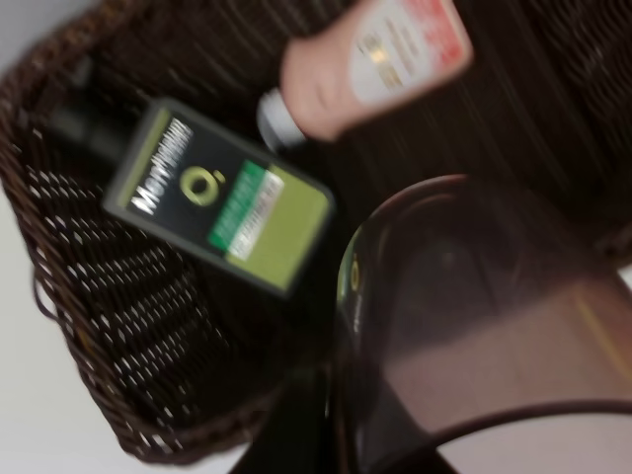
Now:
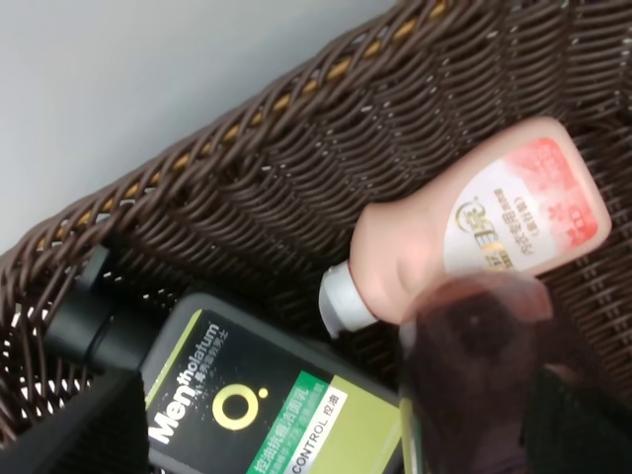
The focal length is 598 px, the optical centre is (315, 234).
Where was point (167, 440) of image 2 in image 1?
[147, 207]
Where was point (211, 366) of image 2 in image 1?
[181, 155]
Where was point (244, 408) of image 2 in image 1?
[206, 187]
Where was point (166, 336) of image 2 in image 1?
[142, 130]
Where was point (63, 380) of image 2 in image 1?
[60, 173]
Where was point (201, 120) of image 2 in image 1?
out of view
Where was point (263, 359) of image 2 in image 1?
[216, 150]
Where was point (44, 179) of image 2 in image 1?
[27, 20]
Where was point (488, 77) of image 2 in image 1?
out of view
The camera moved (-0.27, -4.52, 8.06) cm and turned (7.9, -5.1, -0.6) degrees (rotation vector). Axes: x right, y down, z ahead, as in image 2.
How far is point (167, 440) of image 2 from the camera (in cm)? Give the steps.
Same point in image 1: (147, 207)
Lens distortion: small
Without the rotation = (147, 207) rotated by (-7.9, 5.1, 0.6) degrees = (203, 288)
Disparity in y = 288 - 440 = -152 px
Pixels from centre = 288 - 234 = 54 px
Depth = (focal length * move down - pixels from centre * move ahead) / disparity = (598 * (-4.52) - 54 * 8.06) / (-152) = (-2702.96 - 435.24) / (-152) = -3138.2 / (-152) = 20.6 cm
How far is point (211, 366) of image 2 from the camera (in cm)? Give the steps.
Same point in image 1: (181, 155)
Lens distortion: small
Without the rotation = (181, 155) rotated by (-7.9, 5.1, 0.6) degrees = (237, 237)
Disparity in y = 237 - 366 = -129 px
Pixels from centre = 237 - 234 = 3 px
Depth = (focal length * move down - pixels from centre * move ahead) / disparity = (598 * (-4.52) - 3 * 8.06) / (-129) = (-2702.96 - 24.18) / (-129) = -2727.14 / (-129) = 21.1 cm
